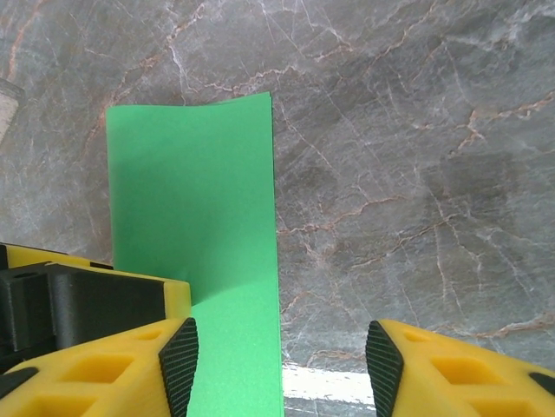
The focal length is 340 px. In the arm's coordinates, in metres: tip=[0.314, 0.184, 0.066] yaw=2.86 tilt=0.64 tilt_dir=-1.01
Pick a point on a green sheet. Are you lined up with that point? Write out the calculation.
Green sheet: pixel (192, 169)
Where the gripper would land if lowered straight down: (343, 287)
Error right in the picture ≈ -0.079 m
Error up in the picture ≈ 0.050 m
Picture right, in the arm's axes = (cos(yaw), sin(yaw)) = (cos(2.86), sin(2.86)) = (-0.961, 0.278)
Picture up, in the arm's axes = (-sin(yaw), cos(yaw)) = (-0.278, -0.961)
Move = error right × picture right + error up × picture up = -0.079 × (-0.961, 0.278) + 0.050 × (-0.278, -0.961) = (0.062, -0.070) m
Target = tip + move = (0.314, 0.184) + (0.062, -0.070) = (0.376, 0.114) m
Distance to move = √(0.062² + (-0.070)²) = 0.094 m
Lined up (within 0.02 m)? 0.094 ≥ 0.02, so no
